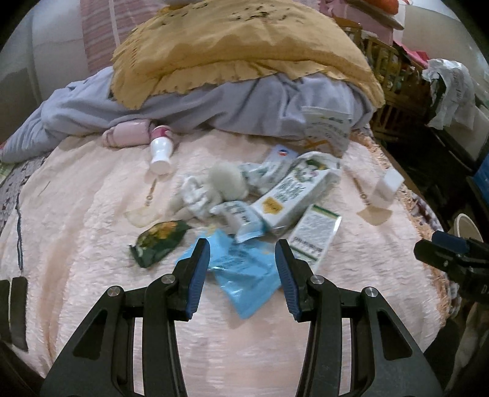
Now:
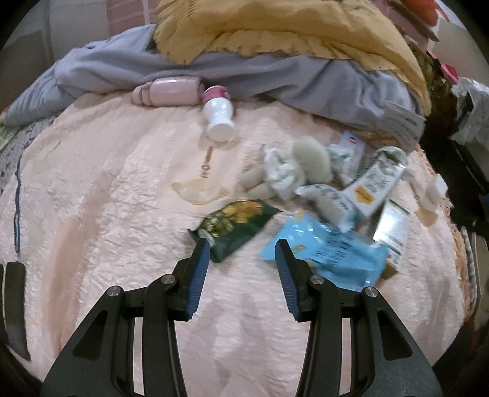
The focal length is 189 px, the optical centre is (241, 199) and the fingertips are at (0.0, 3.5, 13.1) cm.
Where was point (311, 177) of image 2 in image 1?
[226, 196]
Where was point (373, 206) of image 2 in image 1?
[282, 215]
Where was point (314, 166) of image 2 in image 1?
[225, 187]
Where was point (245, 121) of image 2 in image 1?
[183, 153]
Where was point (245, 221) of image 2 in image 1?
[165, 237]
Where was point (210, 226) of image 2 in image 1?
[140, 242]
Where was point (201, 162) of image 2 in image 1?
[146, 194]
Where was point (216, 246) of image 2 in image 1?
[144, 257]
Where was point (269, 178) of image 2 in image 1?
[185, 202]
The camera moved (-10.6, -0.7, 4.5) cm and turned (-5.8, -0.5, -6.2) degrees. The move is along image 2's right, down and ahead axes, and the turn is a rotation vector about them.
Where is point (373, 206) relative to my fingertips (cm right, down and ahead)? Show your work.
Match in image 1: (282, 215)
Lens distortion: too large to triangulate
Estimated depth ≈ 18.4 cm
Right of the camera ≈ 15.6 cm
Down from the camera ≈ 0.8 cm
Offset = (right, down, depth) - fingertips = (15.6, 0.8, 18.4) - (0.0, 3.5, 13.1) = (15.6, -2.7, 5.3) cm
Between the fingers? no
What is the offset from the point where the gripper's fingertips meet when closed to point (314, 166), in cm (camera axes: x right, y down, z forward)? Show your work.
Match in image 1: (225, 187)
Lens distortion: small
Corrected for the turn = (225, 187) rotated by (5.8, 0.5, 6.2) degrees = (229, 166)
Disparity in x = 229 - 314 = -85 px
Pixels from centre = 229 - 241 = -12 px
Depth = (focal length × move right - pixels from centre × move ahead) / disparity = (189 × (-10.6) - (-12) × 4.5) / (-85) = (-2003.4 - (-54)) / (-85) = -1949.4 / (-85) = 22.9 cm
Right of the camera ≈ 9.3 cm
Down from the camera ≈ -4.2 cm
Offset = (right, down, depth) - fingertips = (9.3, -4.2, 22.9) - (0.0, 3.5, 13.1) = (9.3, -7.7, 9.8) cm
Between the fingers? no
